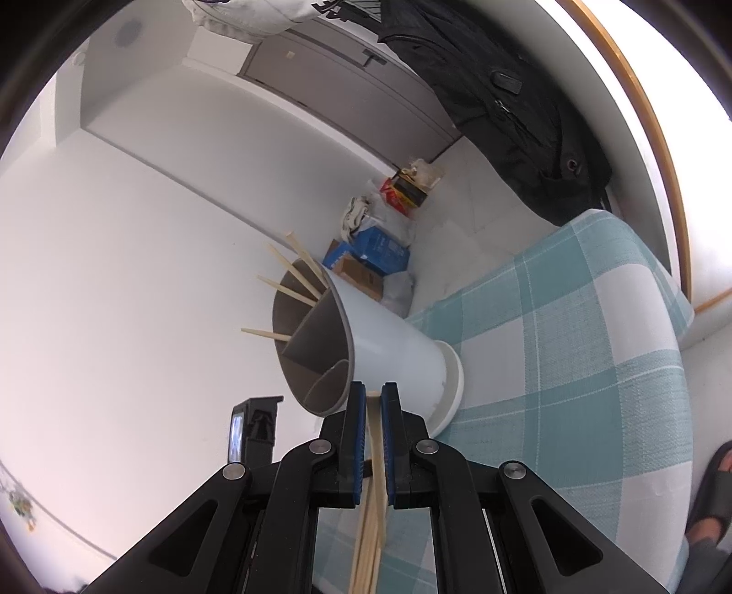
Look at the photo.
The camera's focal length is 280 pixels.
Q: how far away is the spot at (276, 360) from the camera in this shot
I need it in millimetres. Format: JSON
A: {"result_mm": 1170}
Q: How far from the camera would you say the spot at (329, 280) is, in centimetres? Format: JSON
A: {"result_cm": 20.7}
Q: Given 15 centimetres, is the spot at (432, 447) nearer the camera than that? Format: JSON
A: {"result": true}
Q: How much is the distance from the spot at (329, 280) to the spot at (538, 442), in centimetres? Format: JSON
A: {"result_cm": 18.9}
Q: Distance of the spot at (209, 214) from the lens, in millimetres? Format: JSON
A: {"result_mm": 1193}
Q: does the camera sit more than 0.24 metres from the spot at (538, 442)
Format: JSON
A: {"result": false}
